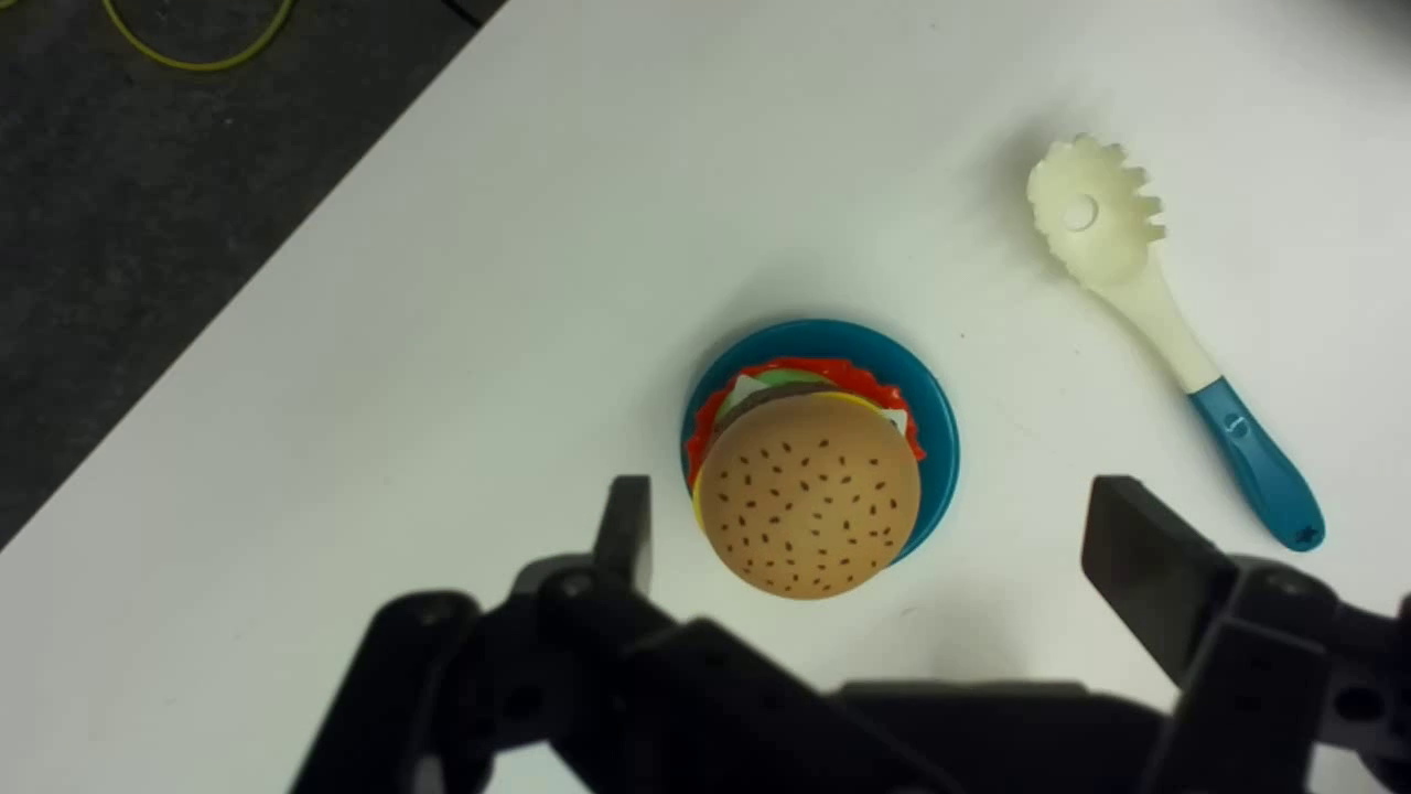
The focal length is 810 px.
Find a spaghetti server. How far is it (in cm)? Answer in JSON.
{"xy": [1162, 329], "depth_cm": 26.5}
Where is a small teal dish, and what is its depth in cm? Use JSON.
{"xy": [940, 447], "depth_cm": 28.3}
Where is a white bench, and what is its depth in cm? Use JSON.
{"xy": [462, 331], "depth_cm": 31.2}
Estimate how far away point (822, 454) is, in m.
0.24
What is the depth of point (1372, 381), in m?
0.27
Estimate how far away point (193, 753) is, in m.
0.38
